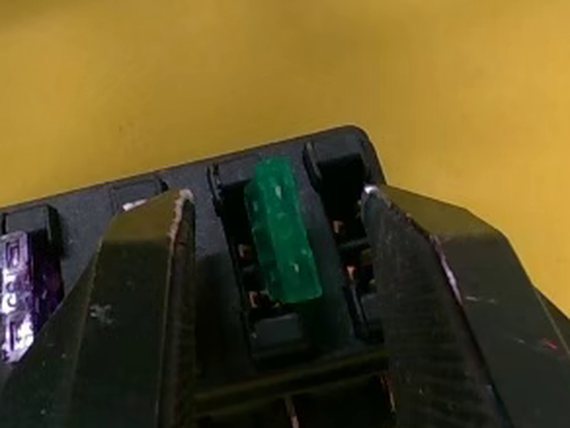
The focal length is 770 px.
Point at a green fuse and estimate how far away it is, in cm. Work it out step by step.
Position in the image: (282, 237)
Endpoints: (263, 159), (297, 303)
Span in pixels = √((297 - 263)² + (303 - 159)²) = 148 px
True span ≈ 2.2 cm
Depth = focal length · true span / span in pixels = 770 · 2.2 / 148 = 11.4 cm
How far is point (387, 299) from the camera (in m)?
0.093
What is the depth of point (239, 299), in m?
0.111
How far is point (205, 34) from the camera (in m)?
0.167
